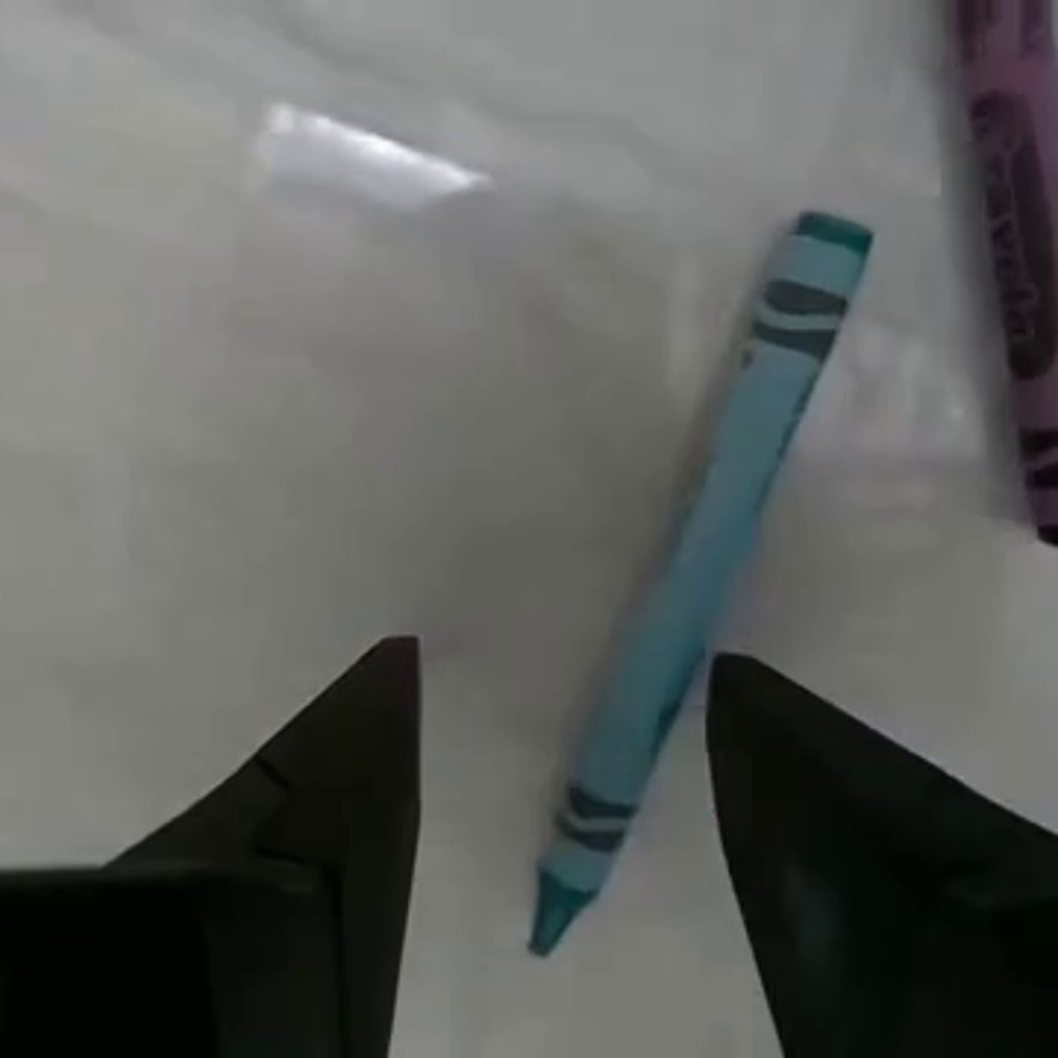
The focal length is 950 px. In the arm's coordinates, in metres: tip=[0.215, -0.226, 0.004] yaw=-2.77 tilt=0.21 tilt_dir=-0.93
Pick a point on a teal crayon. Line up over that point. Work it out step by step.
Teal crayon: at (703, 615)
Spot straight below the gripper: (567, 680)
Gap right in the image ~ 0.015 m
Gap up in the image ~ 0.009 m
Image right, in the arm's axes = (cos(yaw), sin(yaw)) = (cos(-2.77), sin(-2.77)) = (-0.932, -0.363)
Image up, in the arm's axes = (-sin(yaw), cos(yaw)) = (0.363, -0.932)
Move = gap right * image right + gap up * image up = 0.015 * (-0.932, -0.363) + 0.009 * (0.363, -0.932) = (-0.011, -0.014) m
Goal = tip + move = (0.215, -0.226) + (-0.011, -0.014) = (0.204, -0.240) m
Length of the move = sqrt((-0.011)**2 + (-0.014)**2) = 0.018 m
Lined up before the move (within 0.02 m)? 0.018 < 0.02, so yes
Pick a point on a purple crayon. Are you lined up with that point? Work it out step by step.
Purple crayon: at (1035, 280)
Spot straight below the gripper: (567, 680)
Gap right in the image ~ 0.048 m
Gap up in the image ~ 0.046 m
Image right, in the arm's axes = (cos(yaw), sin(yaw)) = (cos(-2.77), sin(-2.77)) = (-0.932, -0.363)
Image up, in the arm's axes = (-sin(yaw), cos(yaw)) = (0.363, -0.932)
Move = gap right * image right + gap up * image up = 0.048 * (-0.932, -0.363) + 0.046 * (0.363, -0.932) = (-0.028, -0.060) m
Goal = tip + move = (0.215, -0.226) + (-0.028, -0.060) = (0.187, -0.286) m
Length of the move = sqrt((-0.028)**2 + (-0.060)**2) = 0.066 m
Lined up (within 0.02 m)? 0.066 >= 0.02, so no
